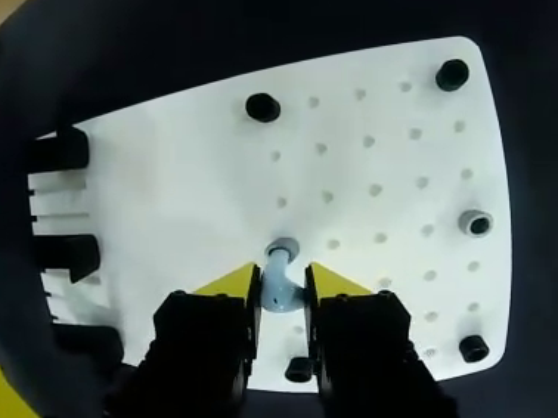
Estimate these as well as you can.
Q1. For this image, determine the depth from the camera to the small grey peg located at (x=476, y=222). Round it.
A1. ~11 cm

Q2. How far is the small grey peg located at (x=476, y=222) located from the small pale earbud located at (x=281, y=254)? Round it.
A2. ~8 cm

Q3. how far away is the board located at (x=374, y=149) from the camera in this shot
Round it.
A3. ~12 cm

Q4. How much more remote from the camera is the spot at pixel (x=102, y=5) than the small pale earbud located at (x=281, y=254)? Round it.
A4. ~4 cm

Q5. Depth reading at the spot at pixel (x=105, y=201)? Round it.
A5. ~16 cm

